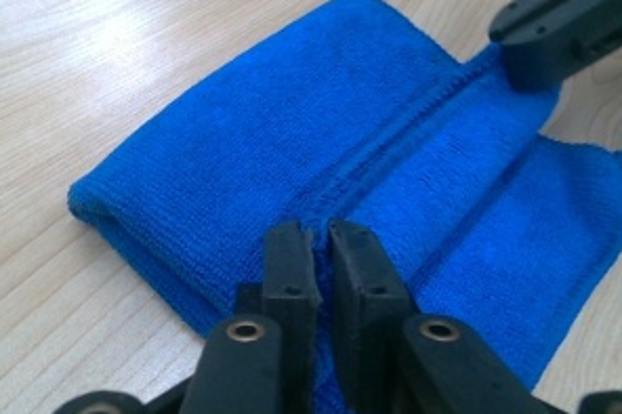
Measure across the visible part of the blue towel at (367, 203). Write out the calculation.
Physical size ~ 14.1 cm
Edge pixels: (222, 67), (542, 368)
Size in the image = sqrt((542 - 222)**2 + (368 - 67)**2) = 439 px
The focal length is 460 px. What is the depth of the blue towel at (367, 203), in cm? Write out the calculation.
Depth = focal length * physical size / size in the image = 460 * 14.1 / 439 = 14.8 cm
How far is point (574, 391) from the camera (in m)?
0.14
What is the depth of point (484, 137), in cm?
15.5
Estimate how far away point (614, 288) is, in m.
0.16
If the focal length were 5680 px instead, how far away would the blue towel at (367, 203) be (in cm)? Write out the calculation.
Depth = focal length * physical size / size in the image = 5680 * 14.1 / 439 = 182.4 cm
